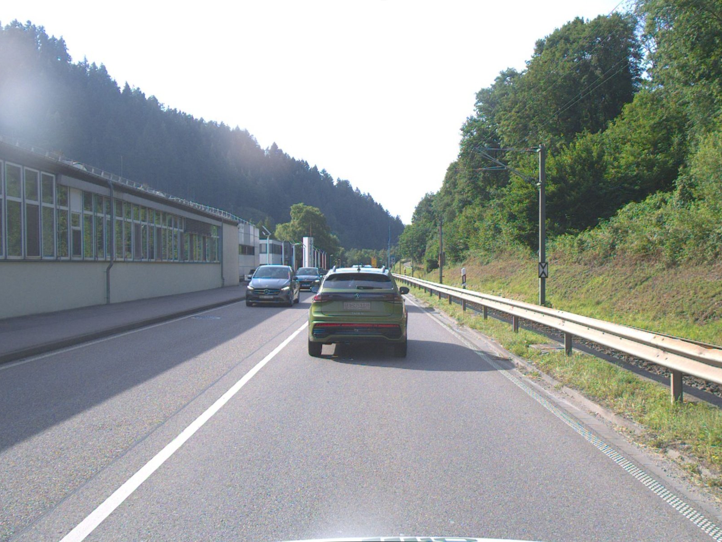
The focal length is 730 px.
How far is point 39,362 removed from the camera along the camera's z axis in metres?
11.6

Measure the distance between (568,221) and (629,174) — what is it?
6491 millimetres

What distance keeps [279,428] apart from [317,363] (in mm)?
4865

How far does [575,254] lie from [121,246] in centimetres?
3235

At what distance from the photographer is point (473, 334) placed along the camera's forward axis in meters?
17.2

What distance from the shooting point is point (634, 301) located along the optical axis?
3052 centimetres

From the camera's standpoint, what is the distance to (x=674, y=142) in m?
57.4

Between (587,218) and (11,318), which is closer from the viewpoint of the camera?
(11,318)

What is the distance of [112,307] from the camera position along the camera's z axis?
2383cm

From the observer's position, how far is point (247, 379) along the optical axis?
9.98m

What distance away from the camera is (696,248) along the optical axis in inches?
1237

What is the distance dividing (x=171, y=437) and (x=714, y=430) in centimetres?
467

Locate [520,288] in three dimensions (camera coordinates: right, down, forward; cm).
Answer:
(1106, 118, 5003)

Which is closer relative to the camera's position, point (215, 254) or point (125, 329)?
point (125, 329)

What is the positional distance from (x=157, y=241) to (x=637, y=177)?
42.3 m

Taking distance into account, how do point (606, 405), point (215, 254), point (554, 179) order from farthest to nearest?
point (554, 179) → point (215, 254) → point (606, 405)

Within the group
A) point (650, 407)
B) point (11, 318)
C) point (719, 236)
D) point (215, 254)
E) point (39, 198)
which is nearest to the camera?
point (650, 407)

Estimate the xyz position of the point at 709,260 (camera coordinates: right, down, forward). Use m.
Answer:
(14.45, -0.41, 29.86)

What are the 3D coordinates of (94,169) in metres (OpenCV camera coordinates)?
(-9.15, -3.32, 25.23)

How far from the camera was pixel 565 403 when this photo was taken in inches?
334

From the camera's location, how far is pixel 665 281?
99.9 ft

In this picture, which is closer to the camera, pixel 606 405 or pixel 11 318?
pixel 606 405

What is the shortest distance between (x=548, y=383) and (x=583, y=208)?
51.0 m
